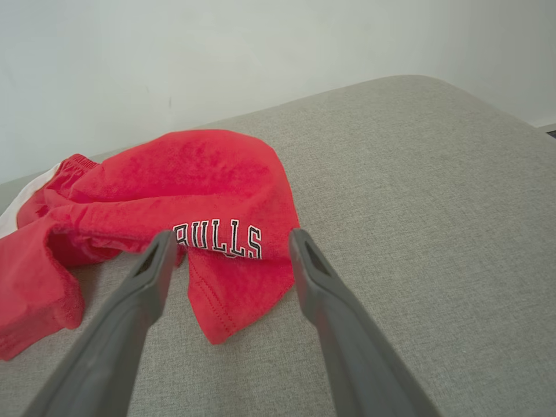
[INFO] farther from viewpoint the surface at column 462, row 199 vs the leg hem lettered BULLS at column 219, row 238: the surface at column 462, row 199
[INFO] farther from viewpoint the surface at column 379, row 364 vs the surface at column 267, row 336: the surface at column 267, row 336
[INFO] farther from viewpoint the surface at column 211, row 255 vs the surface at column 27, row 149: the surface at column 27, row 149
[INFO] the surface at column 526, row 315 camera range: 18.1 centimetres
